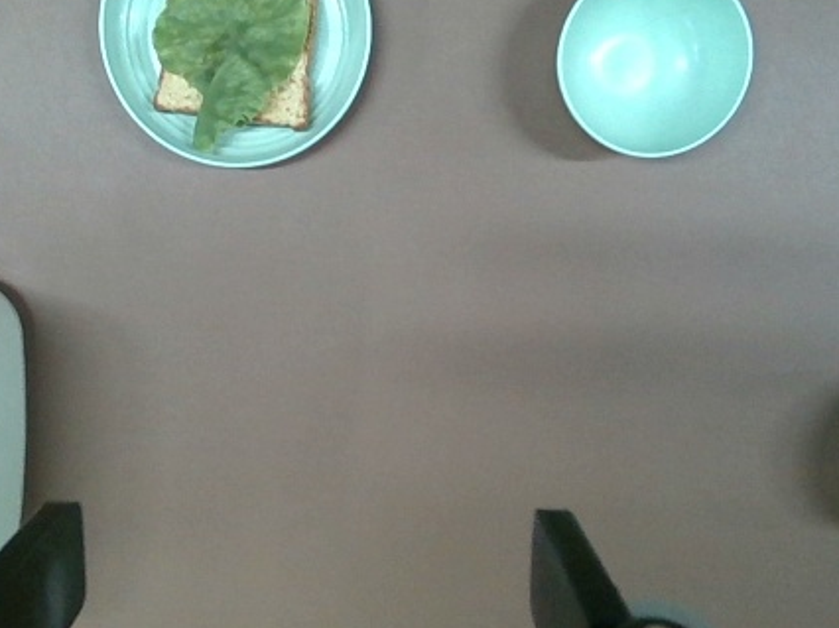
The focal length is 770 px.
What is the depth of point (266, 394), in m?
0.617
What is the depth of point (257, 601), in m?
0.642
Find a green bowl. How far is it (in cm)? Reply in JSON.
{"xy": [654, 56], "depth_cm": 56.6}
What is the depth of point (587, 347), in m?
0.606
